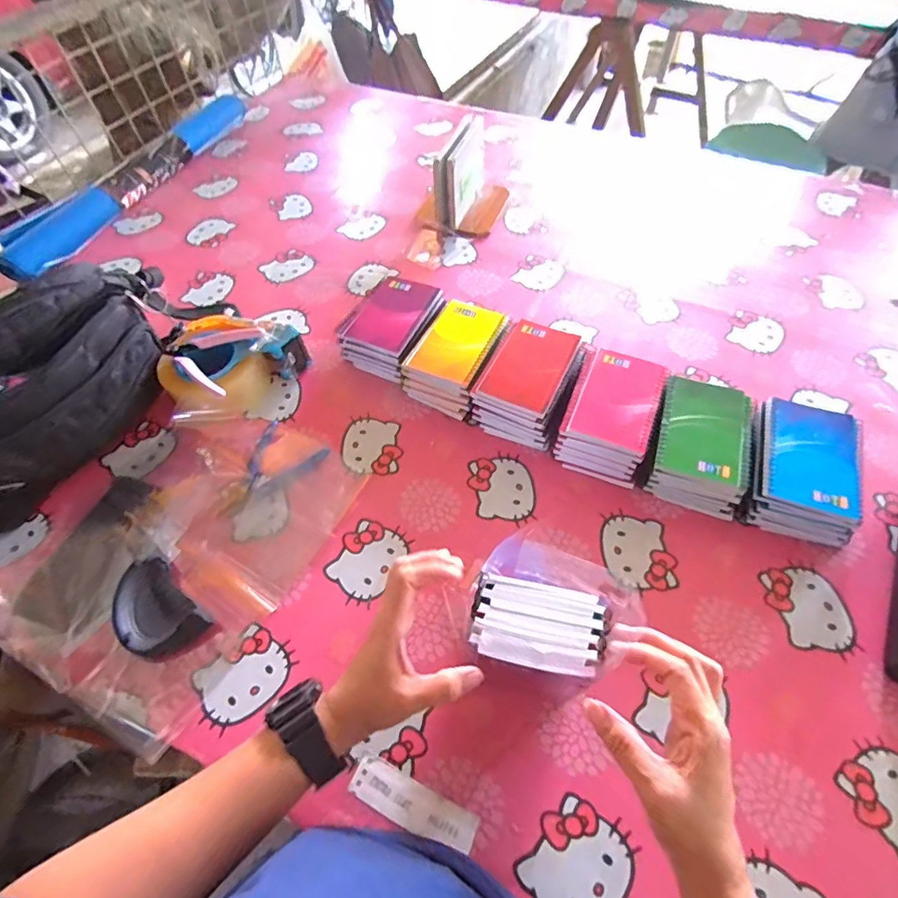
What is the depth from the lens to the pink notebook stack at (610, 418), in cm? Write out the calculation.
Edge pixels: (631, 356), (591, 476)
Physical size across the line of sight ≈ 14.7 cm
Size in pixels = √((631 - 591)² + (476 - 356)²) = 126 px
Focal length ≈ 500 px
Distance from the camera = focal length · physical size / size in pixels = 500 · 14.7 / 126 = 58.3 cm
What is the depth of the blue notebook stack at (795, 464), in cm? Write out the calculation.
Edge pixels: (802, 405), (803, 540)
Physical size across the line of sight ≈ 14.6 cm
Size in pixels = √((803 - 802)² + (540 - 405)²) = 135 px
Distance from the camera = focal length · physical size / size in pixels = 500 · 14.6 / 135 = 54.1 cm
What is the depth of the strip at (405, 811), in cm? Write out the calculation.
Edge pixels: (354, 771), (473, 842)
Physical size across the line of sight ≈ 11.3 cm
Size in pixels = √((473 - 354)² + (842 - 771)²) = 139 px
Distance from the camera = focal length · physical size / size in pixels = 500 · 11.3 / 139 = 40.6 cm
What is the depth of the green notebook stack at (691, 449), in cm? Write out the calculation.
Edge pixels: (717, 385), (691, 510)
Physical size across the line of sight ≈ 14.3 cm
Size in pixels = √((717 - 691)² + (510 - 385)²) = 128 px
Distance from the camera = focal length · physical size / size in pixels = 500 · 14.3 / 128 = 55.9 cm
